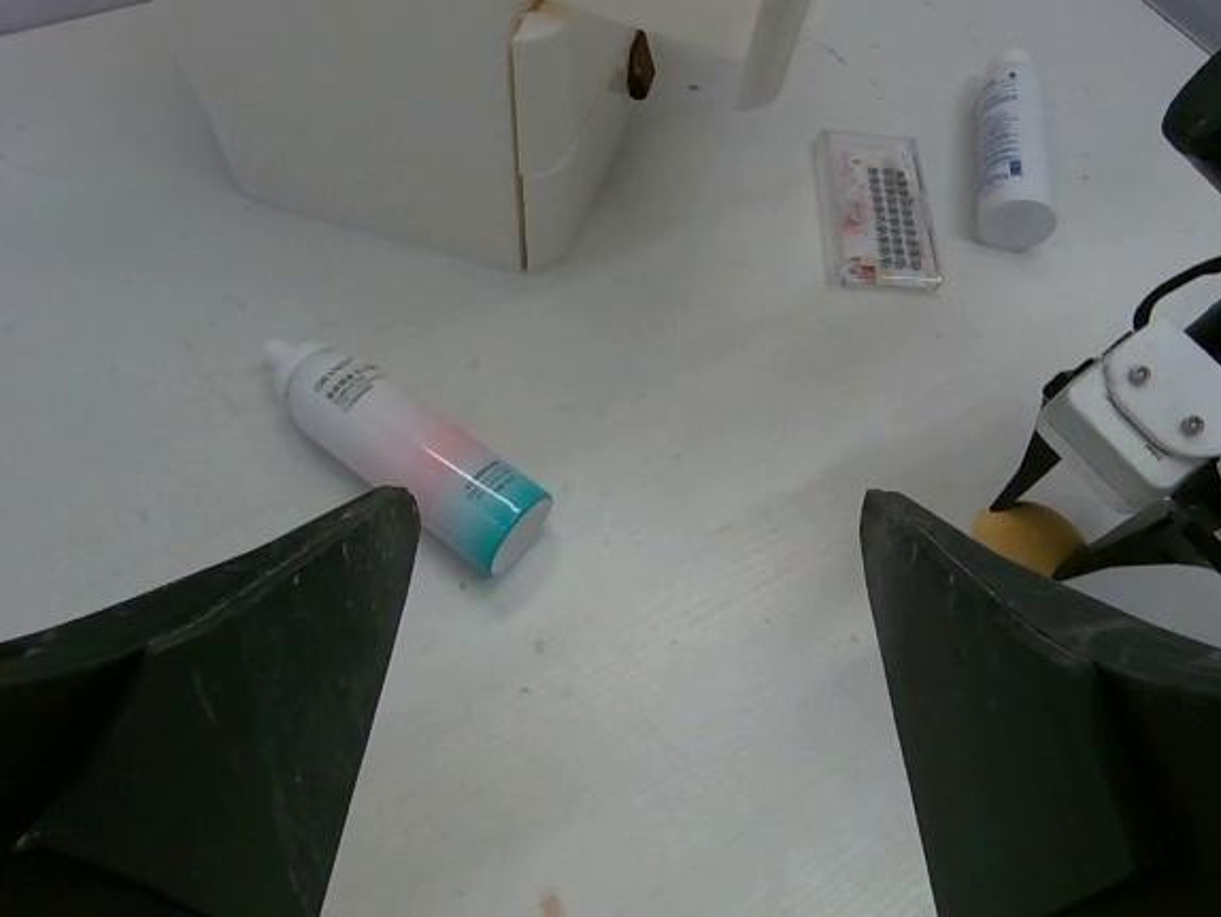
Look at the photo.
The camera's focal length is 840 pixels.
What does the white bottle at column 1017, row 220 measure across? I'd say 39 mm.
